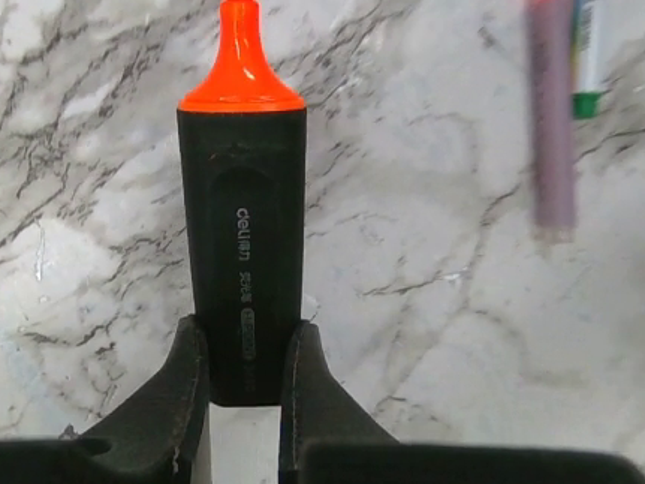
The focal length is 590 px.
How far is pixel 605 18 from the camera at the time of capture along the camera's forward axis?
21.3cm

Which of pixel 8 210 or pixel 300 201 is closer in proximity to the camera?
pixel 300 201

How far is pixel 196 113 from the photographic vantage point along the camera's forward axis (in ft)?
0.390

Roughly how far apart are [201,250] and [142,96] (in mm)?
81

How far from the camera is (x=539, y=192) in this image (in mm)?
209

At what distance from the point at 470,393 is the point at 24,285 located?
0.157 meters

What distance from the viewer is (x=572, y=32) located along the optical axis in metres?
0.206

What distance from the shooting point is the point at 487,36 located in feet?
0.674

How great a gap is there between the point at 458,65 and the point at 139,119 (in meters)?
0.108

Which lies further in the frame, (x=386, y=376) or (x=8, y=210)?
(x=386, y=376)

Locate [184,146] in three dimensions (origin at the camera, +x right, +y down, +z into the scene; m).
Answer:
(-0.029, -0.020, 0.124)

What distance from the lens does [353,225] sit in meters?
0.201

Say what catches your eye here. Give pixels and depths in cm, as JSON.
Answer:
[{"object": "black marker", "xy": [240, 233], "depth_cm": 12.7}]

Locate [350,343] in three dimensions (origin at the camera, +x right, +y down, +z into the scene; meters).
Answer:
(0.010, 0.035, 0.203)

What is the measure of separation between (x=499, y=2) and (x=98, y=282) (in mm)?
165

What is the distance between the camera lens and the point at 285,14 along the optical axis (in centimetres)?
19.3

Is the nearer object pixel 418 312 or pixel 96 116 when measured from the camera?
pixel 96 116

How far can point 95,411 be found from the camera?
18.9 centimetres
